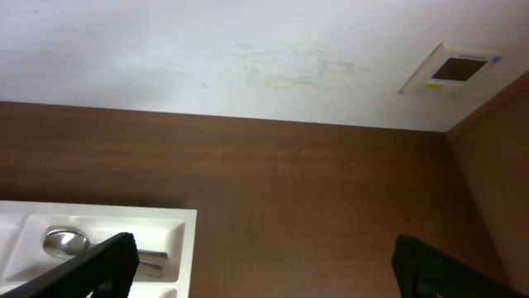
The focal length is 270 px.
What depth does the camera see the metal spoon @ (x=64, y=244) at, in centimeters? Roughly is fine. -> 43 cm
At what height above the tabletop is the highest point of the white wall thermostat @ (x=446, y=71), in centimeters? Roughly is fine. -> 26 cm
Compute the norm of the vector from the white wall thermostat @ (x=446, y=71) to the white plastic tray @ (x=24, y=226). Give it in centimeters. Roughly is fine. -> 78 cm
